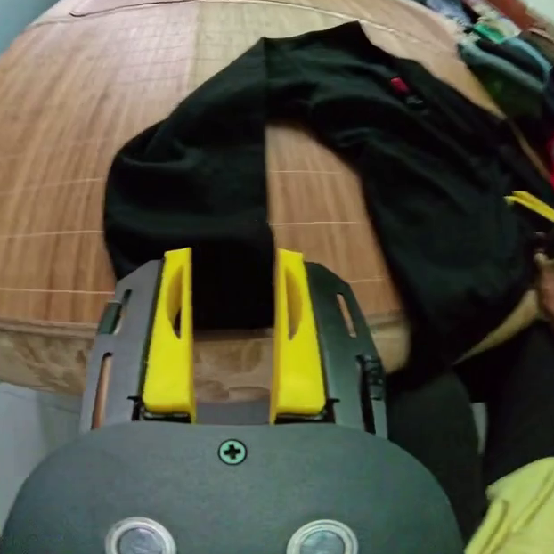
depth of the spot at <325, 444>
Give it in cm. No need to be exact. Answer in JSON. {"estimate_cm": 5}
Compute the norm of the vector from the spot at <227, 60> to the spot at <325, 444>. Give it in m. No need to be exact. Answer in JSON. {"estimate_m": 0.62}
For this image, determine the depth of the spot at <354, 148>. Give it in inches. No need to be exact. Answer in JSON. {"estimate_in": 15}
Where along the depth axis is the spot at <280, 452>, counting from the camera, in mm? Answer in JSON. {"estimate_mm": 50}
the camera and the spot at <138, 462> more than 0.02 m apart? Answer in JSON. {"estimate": true}
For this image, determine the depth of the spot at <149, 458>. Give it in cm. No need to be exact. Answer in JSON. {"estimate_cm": 4}
